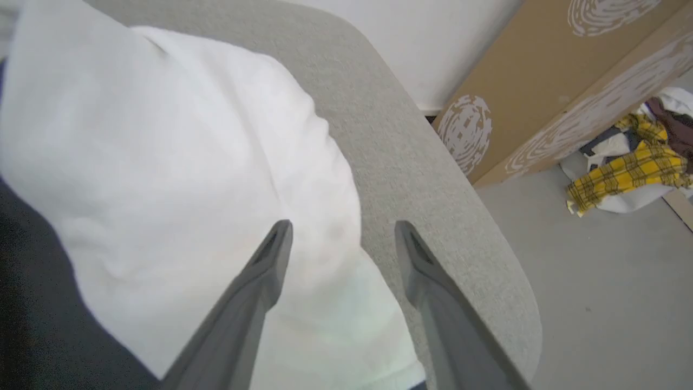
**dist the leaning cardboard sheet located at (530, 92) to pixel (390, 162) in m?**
0.672 meters

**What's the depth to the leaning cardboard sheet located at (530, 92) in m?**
0.686 meters

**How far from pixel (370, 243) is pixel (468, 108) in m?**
0.825 meters

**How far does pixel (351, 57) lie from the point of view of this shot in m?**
0.329 meters

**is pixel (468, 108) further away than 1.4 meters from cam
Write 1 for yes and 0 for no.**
0

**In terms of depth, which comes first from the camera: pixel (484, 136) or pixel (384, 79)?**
pixel (384, 79)

